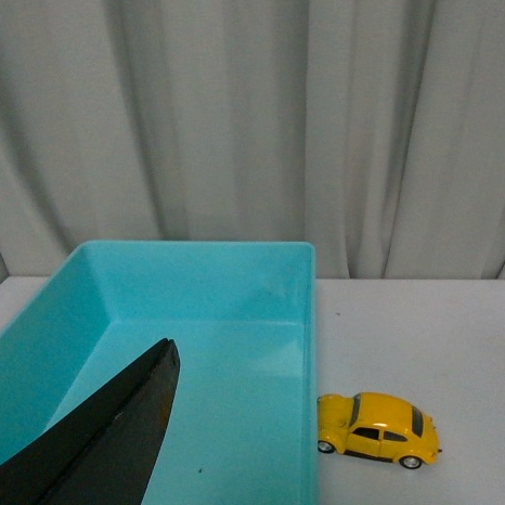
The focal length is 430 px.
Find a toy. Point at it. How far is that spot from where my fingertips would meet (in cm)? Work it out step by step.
Where the fingertips would meet: pixel (345, 342), depth ≈ 10.2 cm
Toy: pixel (376, 426), depth ≈ 33.5 cm
Forward = object depth - fingertip depth = 33.5 - 10.2 = 23.3 cm
Right of the fingertips ≈ 4.5 cm
Down from the fingertips ≈ 11.5 cm
Straight-line distance = √(forward² + right² + down²) = √(23.3² + 4.5² + 11.5²) = 26.4 cm
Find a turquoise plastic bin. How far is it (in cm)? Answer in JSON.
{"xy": [234, 303], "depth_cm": 47.9}
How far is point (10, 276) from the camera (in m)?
0.578
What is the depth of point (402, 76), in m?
0.432
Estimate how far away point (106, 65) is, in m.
0.407
